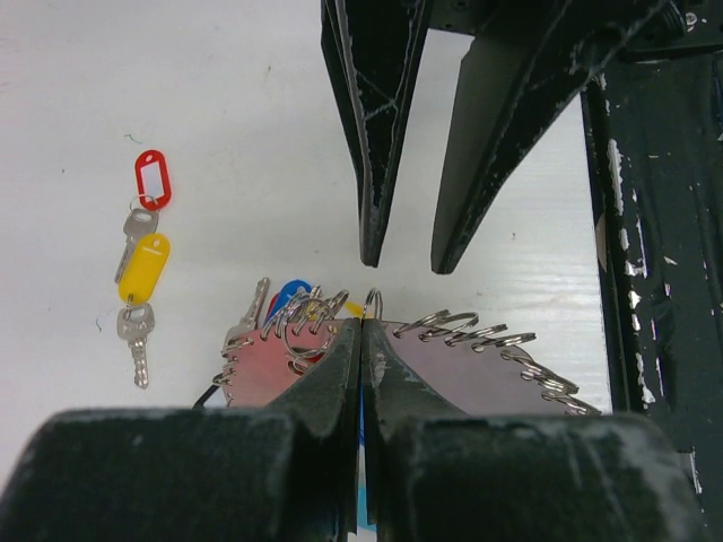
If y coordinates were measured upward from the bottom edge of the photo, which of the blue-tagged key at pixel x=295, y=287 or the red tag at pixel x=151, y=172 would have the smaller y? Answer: the blue-tagged key
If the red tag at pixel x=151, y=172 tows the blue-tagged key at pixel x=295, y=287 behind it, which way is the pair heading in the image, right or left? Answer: left
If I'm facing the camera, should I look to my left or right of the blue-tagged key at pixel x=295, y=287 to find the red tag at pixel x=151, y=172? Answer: right
